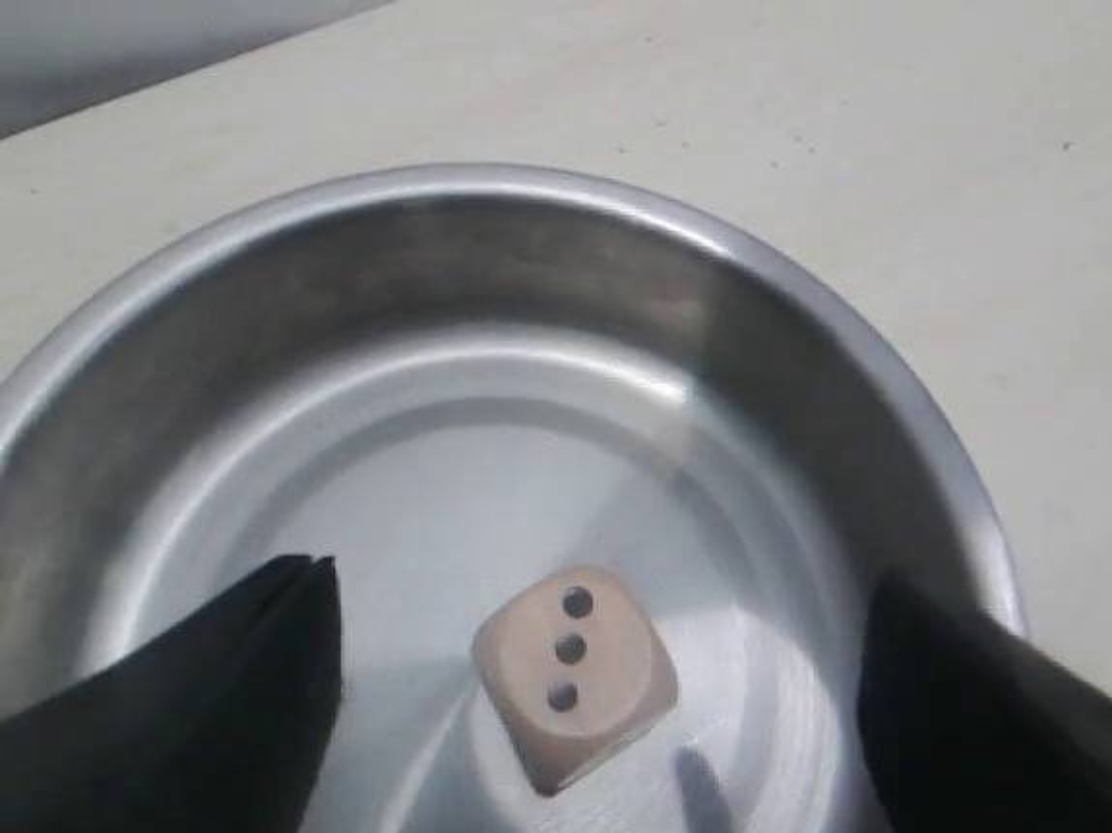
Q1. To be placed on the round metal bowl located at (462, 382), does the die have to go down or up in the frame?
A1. up

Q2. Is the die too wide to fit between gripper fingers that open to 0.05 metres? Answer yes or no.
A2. No.

